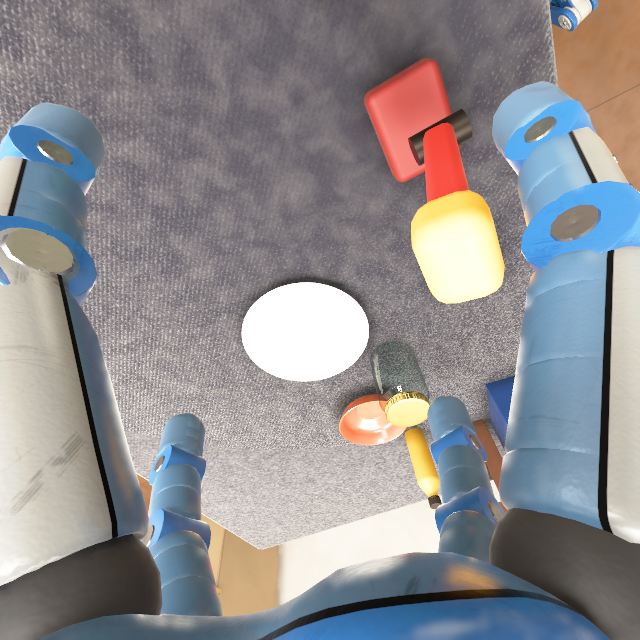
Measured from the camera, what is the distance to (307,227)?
640 millimetres

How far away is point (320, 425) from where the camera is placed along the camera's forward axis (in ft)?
3.186

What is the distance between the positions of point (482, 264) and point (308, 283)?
457 mm

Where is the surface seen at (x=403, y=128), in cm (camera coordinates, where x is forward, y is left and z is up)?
(50.9, -11.4, 26.2)

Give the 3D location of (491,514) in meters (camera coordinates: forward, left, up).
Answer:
(0.119, -0.055, -0.062)

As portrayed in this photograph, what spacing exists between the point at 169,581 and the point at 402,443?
101.8cm

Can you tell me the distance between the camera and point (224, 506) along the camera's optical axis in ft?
3.914

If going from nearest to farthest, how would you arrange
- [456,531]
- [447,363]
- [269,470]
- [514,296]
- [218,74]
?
1. [456,531]
2. [218,74]
3. [514,296]
4. [447,363]
5. [269,470]

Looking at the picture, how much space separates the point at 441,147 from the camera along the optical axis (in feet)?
1.238

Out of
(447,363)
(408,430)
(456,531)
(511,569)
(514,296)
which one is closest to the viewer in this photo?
(511,569)

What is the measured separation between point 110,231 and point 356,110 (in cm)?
44.1

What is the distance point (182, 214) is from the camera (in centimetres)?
61.4

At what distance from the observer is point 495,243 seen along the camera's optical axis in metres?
0.247

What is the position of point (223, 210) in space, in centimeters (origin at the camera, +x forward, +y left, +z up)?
(61.4, 15.9, 18.0)

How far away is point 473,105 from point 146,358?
75.8cm

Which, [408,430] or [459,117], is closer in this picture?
[459,117]

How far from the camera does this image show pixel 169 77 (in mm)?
500

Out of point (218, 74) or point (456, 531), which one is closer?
point (456, 531)

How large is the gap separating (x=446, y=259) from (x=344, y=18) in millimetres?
412

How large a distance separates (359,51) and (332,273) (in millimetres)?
339

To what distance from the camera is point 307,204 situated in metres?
0.616

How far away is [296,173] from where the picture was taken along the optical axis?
1.920 feet

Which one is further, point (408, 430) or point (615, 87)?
point (615, 87)
